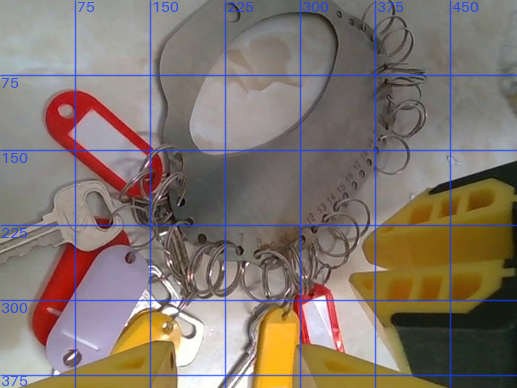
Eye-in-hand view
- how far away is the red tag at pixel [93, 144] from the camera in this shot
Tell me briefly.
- Close to 0.158 m.
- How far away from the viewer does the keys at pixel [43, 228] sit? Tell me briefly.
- Estimated at 0.145 m.
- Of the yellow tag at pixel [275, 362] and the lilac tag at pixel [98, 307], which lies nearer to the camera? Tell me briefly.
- Going with the lilac tag.
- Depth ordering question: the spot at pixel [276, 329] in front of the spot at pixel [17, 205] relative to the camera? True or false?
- False
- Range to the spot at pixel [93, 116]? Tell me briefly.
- Looks like 0.159 m.
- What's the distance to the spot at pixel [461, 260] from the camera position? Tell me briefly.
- Roughly 0.169 m.
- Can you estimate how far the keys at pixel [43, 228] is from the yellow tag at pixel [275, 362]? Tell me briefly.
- Roughly 0.113 m in a straight line.
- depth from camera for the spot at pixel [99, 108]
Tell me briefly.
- About 0.161 m.
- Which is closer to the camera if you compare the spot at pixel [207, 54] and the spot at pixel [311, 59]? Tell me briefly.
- The spot at pixel [207, 54] is closer.
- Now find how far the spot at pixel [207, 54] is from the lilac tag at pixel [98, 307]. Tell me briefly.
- About 0.118 m.
